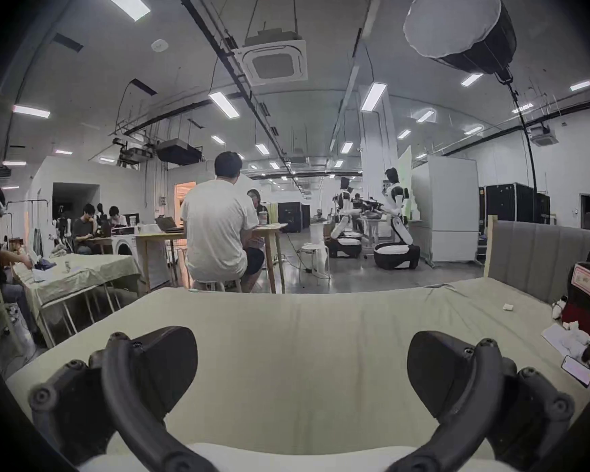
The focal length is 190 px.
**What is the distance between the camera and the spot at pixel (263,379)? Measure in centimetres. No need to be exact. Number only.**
37

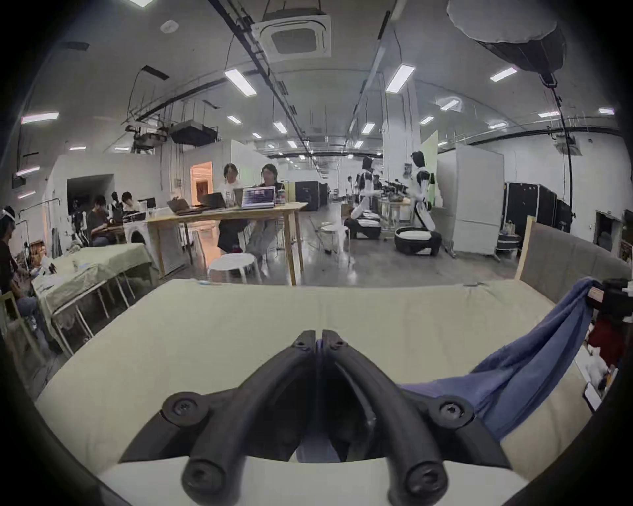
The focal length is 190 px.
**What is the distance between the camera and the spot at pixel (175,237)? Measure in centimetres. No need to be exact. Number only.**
195

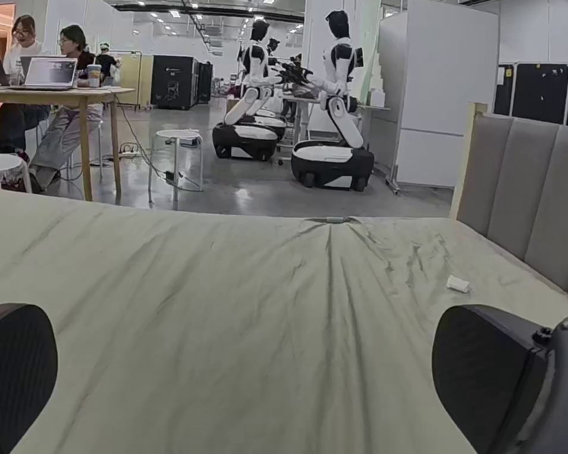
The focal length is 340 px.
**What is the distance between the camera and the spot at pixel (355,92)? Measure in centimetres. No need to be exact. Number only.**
313

